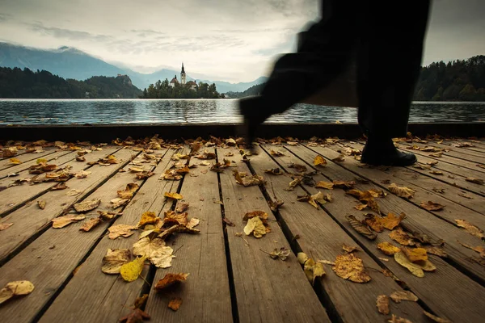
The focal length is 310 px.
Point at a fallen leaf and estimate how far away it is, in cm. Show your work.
Position in the image: (154, 251)
Endpoints: (135, 242), (171, 259)
Apparent size = sqrt((171 - 135)**2 + (259 - 242)**2) = 40 px
Actual size ~ 9.4 cm
Depth = focal length * actual size / apparent size = 310 * 9.4 / 40 = 72.8 cm
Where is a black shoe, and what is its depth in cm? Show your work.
Position in the image: (385, 154)
Endpoints: (362, 150), (417, 160)
Apparent size = sqrt((417 - 362)**2 + (160 - 150)**2) = 56 px
Actual size ~ 27.0 cm
Depth = focal length * actual size / apparent size = 310 * 27.0 / 56 = 149.5 cm
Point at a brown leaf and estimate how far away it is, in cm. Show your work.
Position in the image: (351, 268)
Endpoints: (335, 259), (369, 279)
Apparent size = sqrt((369 - 335)**2 + (279 - 259)**2) = 39 px
Actual size ~ 8.7 cm
Depth = focal length * actual size / apparent size = 310 * 8.7 / 39 = 69.2 cm
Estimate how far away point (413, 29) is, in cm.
122.7
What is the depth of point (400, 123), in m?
1.375
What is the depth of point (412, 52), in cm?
125.7
